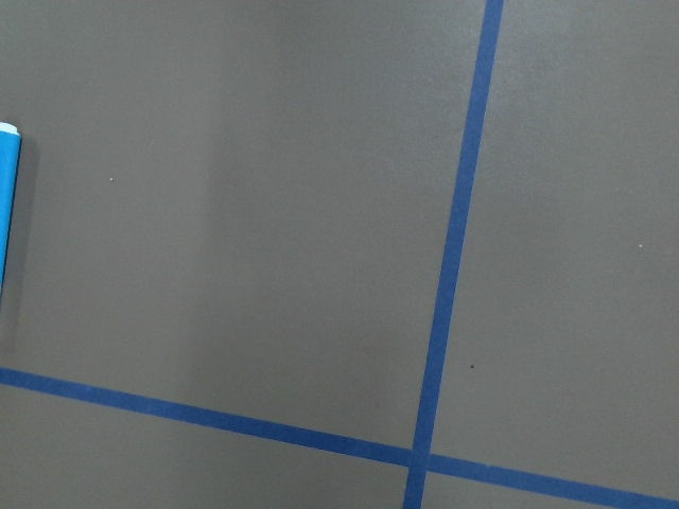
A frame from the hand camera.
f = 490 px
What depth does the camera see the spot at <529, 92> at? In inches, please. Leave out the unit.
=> 11.1
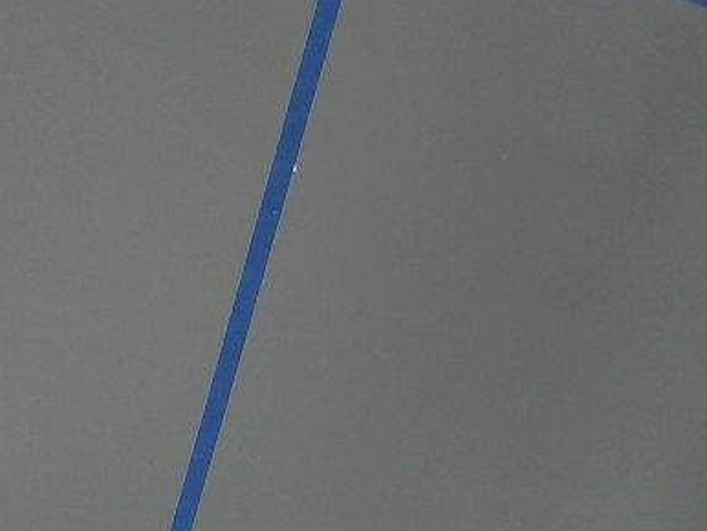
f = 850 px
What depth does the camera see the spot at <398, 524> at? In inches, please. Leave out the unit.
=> 17.1
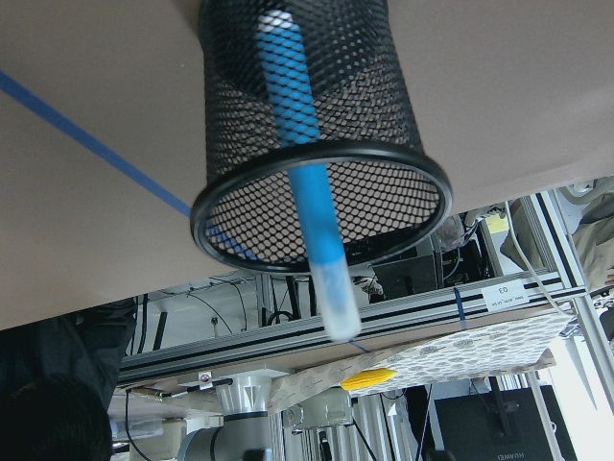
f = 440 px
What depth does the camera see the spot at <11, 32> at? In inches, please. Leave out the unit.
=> 7.0
